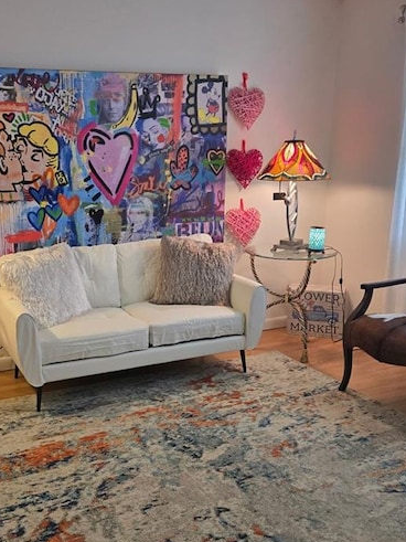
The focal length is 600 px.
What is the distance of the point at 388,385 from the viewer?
3886mm

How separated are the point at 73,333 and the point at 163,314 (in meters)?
0.64

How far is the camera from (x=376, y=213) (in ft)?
15.4

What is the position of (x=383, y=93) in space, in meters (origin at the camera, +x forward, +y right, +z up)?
(4.58, 1.31, 1.29)

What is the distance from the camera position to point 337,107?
502 cm

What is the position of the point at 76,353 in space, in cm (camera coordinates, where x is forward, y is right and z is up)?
(341, -73, -48)

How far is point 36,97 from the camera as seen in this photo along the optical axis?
3.81 m

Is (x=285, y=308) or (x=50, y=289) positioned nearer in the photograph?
(x=50, y=289)

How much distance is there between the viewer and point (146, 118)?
4.22 meters

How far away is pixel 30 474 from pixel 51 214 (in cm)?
183

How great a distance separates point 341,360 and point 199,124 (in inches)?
77.9

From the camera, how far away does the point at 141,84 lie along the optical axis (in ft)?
13.7

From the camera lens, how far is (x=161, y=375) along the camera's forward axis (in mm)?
3942

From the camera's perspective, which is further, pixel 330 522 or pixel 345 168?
pixel 345 168

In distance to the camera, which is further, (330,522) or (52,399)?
(52,399)

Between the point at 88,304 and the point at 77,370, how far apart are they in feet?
1.82

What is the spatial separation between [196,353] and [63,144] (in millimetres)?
1618

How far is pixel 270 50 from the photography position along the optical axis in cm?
469

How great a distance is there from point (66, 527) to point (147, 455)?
2.11ft

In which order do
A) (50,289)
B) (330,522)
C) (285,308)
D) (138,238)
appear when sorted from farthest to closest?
(285,308)
(138,238)
(50,289)
(330,522)

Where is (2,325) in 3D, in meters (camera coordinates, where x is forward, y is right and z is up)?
(3.52, -1.19, -0.32)

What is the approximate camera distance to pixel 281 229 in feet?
16.4

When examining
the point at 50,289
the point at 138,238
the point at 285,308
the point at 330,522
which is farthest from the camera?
the point at 285,308
